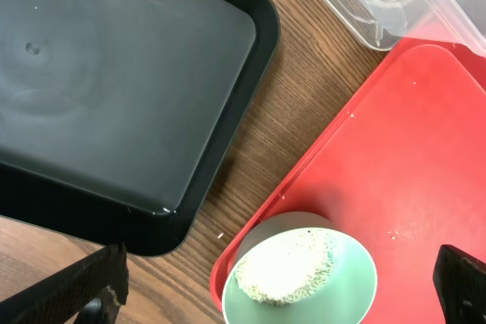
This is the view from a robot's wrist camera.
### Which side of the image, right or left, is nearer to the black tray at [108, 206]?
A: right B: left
B: left

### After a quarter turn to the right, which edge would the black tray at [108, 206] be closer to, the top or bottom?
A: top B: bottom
A: top

